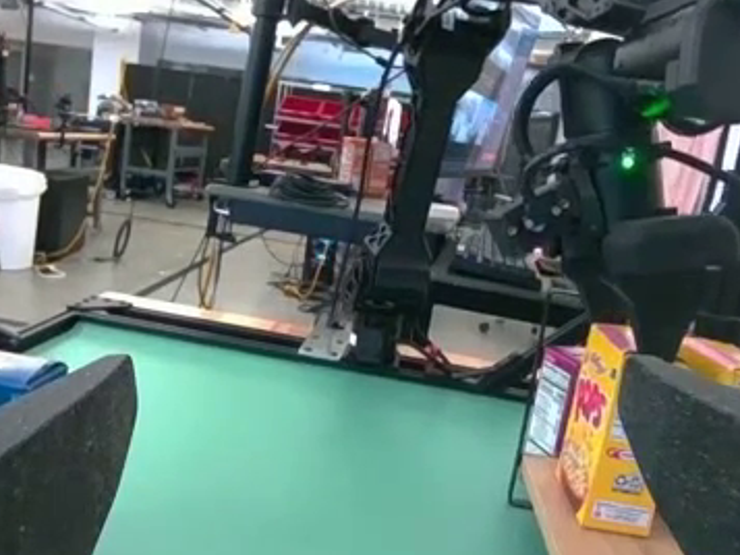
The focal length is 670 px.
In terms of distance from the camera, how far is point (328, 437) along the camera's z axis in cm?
62.8

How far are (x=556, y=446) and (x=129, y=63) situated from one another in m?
5.998

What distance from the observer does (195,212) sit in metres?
6.675

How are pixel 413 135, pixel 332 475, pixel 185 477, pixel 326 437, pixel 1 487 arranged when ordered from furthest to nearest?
1. pixel 413 135
2. pixel 326 437
3. pixel 332 475
4. pixel 185 477
5. pixel 1 487

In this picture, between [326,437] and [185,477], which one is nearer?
[185,477]

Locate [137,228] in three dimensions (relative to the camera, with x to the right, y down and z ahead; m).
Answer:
(-2.133, -0.447, 5.991)

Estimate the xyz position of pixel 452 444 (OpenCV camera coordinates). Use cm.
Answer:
(7.8, 16.1, 65.9)

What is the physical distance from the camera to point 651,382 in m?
0.102

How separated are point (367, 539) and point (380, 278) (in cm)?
33.7

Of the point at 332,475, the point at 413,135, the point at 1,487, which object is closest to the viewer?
the point at 1,487

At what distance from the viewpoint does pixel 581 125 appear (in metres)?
0.436

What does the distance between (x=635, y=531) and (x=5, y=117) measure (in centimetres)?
536.2

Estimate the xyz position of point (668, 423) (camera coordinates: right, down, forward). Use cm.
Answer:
(4.2, 2.1, 9.7)

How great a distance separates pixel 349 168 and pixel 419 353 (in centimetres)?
91.7

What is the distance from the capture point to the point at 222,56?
5.813 metres

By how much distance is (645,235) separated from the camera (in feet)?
1.262

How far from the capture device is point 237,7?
18.096 feet

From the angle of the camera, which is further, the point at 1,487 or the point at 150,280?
the point at 150,280

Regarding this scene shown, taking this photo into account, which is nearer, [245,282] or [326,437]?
[326,437]

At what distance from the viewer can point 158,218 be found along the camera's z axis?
20.602ft

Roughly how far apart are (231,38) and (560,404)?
5804 millimetres

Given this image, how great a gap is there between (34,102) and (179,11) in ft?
4.917

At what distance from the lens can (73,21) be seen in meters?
5.616
